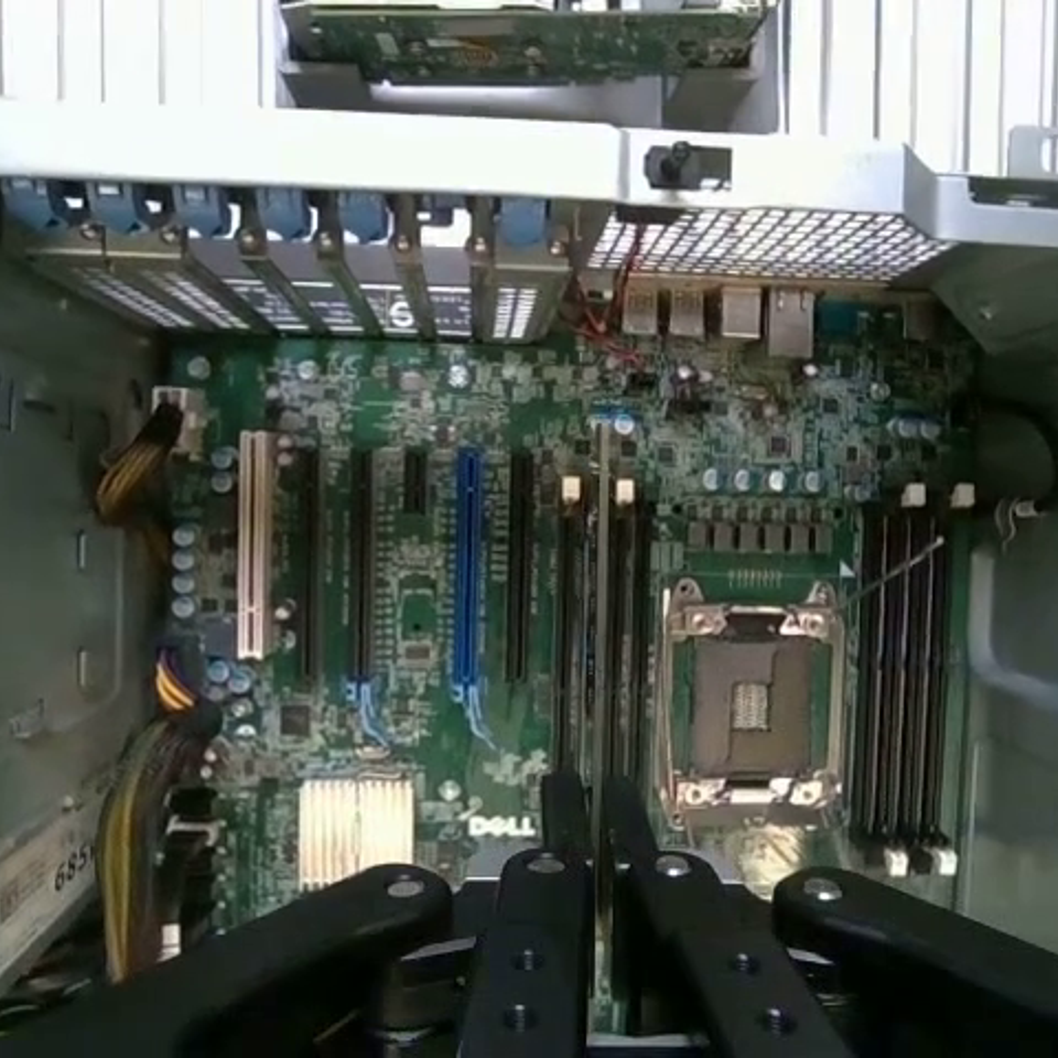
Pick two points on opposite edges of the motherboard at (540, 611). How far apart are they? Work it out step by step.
Actual span ≈ 31.9 cm
Edge pixels: (168, 635), (962, 585)
Apparent span = √((962 - 168)² + (635 - 585)²) = 796 px
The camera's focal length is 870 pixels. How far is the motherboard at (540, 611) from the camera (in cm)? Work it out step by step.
Distance from the camera = focal length · actual span / apparent span = 870 · 31.9 / 796 = 34.9 cm
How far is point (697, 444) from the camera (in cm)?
34.7
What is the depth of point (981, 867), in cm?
34.4
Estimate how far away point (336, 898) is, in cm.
9.8
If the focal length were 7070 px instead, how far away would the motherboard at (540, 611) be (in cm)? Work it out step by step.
Distance from the camera = focal length · actual span / apparent span = 7070 · 31.9 / 796 = 283.3 cm
